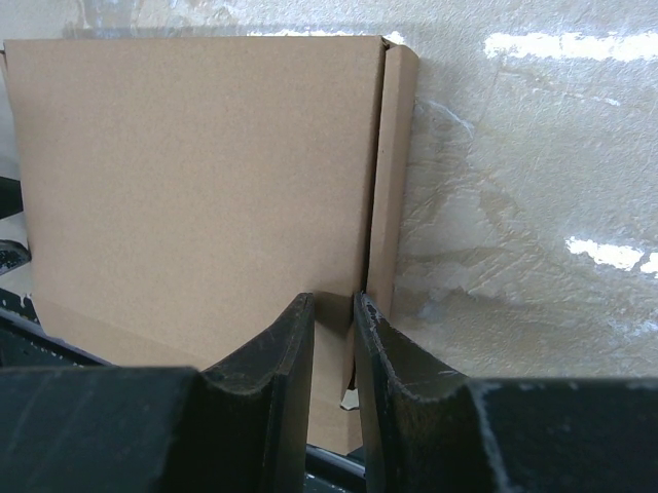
I need to line up with the box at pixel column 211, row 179. How far sideways? Use millimetres.
Answer:
Left: 48 millimetres.
What's the depth of the box in this frame? Use millimetres.
Answer:
Approximately 159 millimetres.
